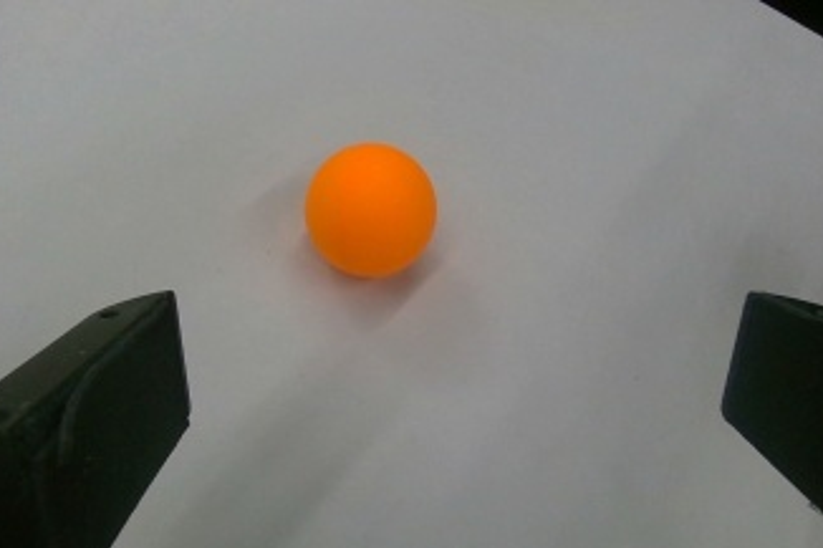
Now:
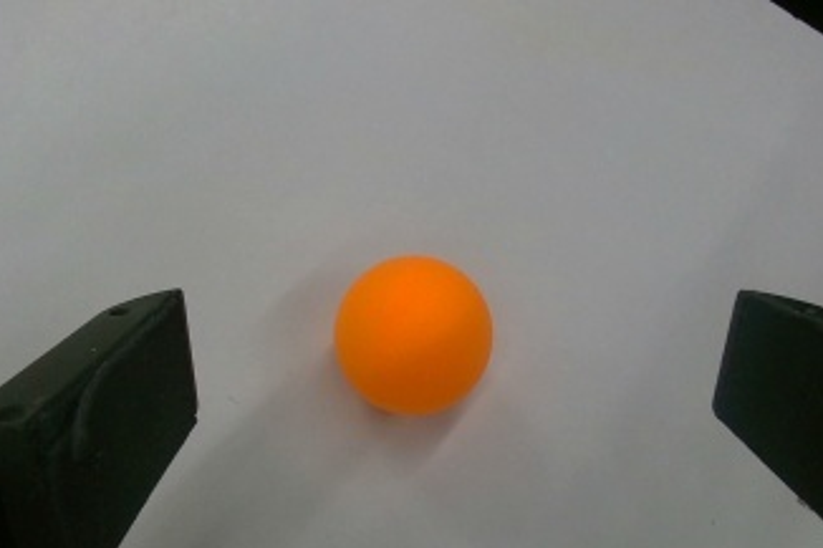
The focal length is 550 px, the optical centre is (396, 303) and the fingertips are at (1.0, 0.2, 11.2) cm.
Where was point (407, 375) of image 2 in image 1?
[364, 235]
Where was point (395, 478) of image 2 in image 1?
[359, 334]
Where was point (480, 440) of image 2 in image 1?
[434, 308]
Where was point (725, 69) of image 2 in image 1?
[663, 27]
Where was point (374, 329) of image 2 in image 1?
[336, 200]
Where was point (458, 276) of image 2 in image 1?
[407, 160]
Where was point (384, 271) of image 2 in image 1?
[345, 156]
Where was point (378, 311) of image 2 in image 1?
[339, 189]
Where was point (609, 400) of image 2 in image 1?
[549, 281]
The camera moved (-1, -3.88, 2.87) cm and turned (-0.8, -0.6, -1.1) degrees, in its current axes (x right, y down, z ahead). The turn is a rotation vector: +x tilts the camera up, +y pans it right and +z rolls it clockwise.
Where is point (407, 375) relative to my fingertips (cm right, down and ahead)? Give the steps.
Match in image 1: (364, 235)
Lens distortion: small
With the camera's turn undone = (364, 235) rotated by (0.8, 0.6, 1.1) degrees = (371, 227)
Shift in y = 227 - 375 = -148 px
Pixels from centre = 227 - 303 = -76 px
Depth = (focal length × move down - pixels from centre × move ahead) / shift = (550 × (-3.88) - (-76) × 2.87) / (-148) = (-2134 - (-218.12)) / (-148) = -1915.88 / (-148) = 12.9 cm
Right of the camera = (x - centre x) × depth / focal length = (407 - 396) × 12.9 / 550 = 0.3 cm
Down from the camera = (y - centre y) × depth / focal length = (375 - 303) × 12.9 / 550 = 1.7 cm
From the fingertips = (right, down, depth) - fingertips = (0.3, 1.7, 12.9) - (1.0, 0.2, 11.2) = (-0.7, 1.5, 1.7) cm
If I closed now, would that point be between the fingertips? no
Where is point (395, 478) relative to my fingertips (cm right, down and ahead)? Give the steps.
Match in image 1: (359, 334)
Lens distortion: small
With the camera's turn undone = (359, 334) rotated by (0.8, 0.6, 1.1) degrees = (364, 326)
Shift in y = 326 - 478 = -152 px
Pixels from centre = 326 - 303 = 23 px
Depth = (focal length × move down - pixels from centre × move ahead) / shift = (550 × (-3.88) - 23 × 2.87) / (-152) = (-2134 - 66.01) / (-152) = -2200.01 / (-152) = 14.5 cm
Right of the camera = (x - centre x) × depth / focal length = (395 - 396) × 14.5 / 550 = 0.0 cm
Down from the camera = (y - centre y) × depth / focal length = (478 - 303) × 14.5 / 550 = 4.6 cm
From the fingertips = (right, down, depth) - fingertips = (0.0, 4.6, 14.5) - (1.0, 0.2, 11.2) = (-1.0, 4.4, 3.3) cm
If I closed now, would that point be between the fingertips? no
